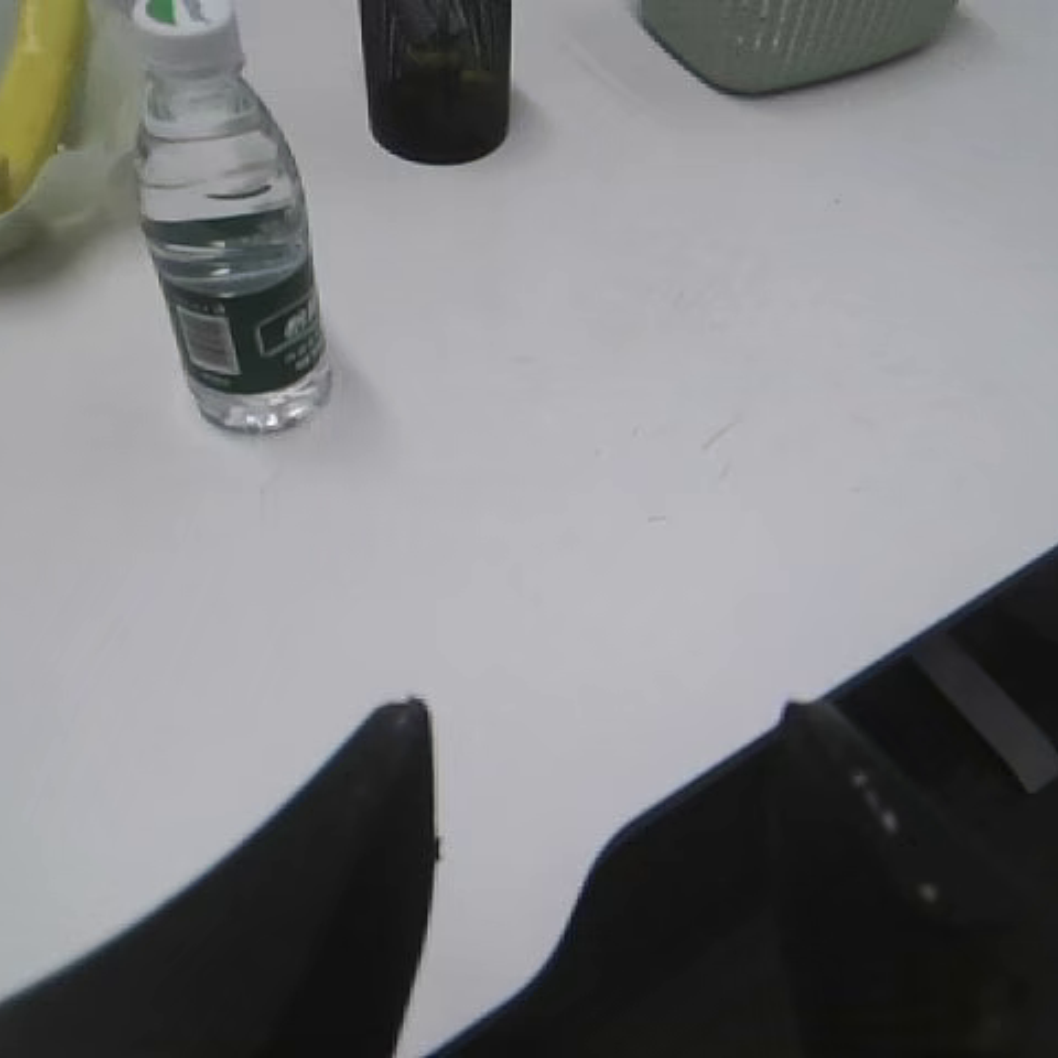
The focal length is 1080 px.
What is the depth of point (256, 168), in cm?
37.3
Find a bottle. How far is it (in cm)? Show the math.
Pixel: (236, 267)
Endpoints: (141, 225), (305, 201)
Span in pixels = sqrt((305 - 141)^2 + (225 - 201)^2) = 166 px
Physical span: about 5.7 cm
Distance = focal length * physical span / span in pixels = 1080 * 5.7 / 166 = 37.1 cm
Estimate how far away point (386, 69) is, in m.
0.557
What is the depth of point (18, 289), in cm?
50.1
